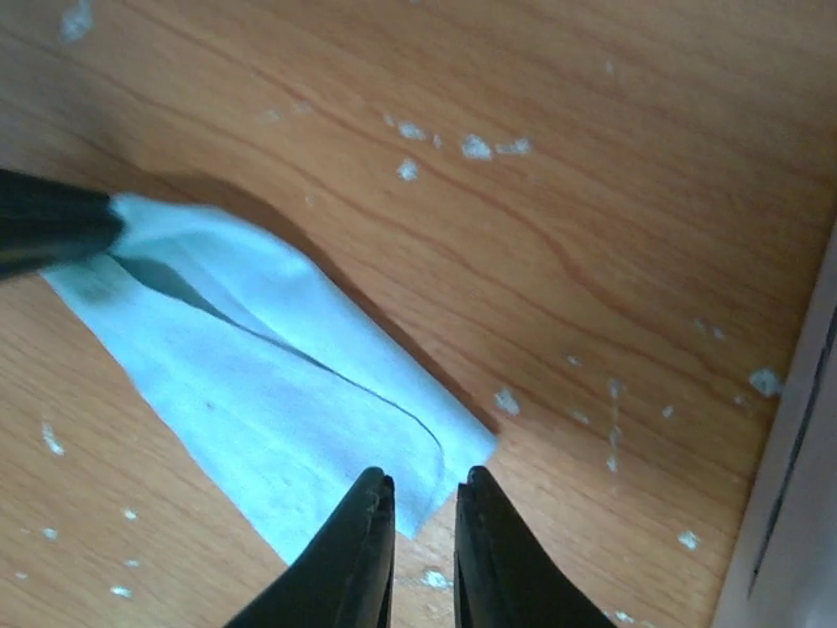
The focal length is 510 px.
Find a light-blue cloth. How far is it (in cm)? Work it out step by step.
Location: (285, 393)
Edges: (119, 240), (420, 527)
Apparent span = sqrt((420 - 119)^2 + (527 - 240)^2) = 416 px
Physical span ≈ 10.9 cm
Depth = focal length * physical span / apparent span = 510 * 10.9 / 416 = 13.4 cm
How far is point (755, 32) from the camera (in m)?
0.102
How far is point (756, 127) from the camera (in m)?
0.104
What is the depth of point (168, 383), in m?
0.144
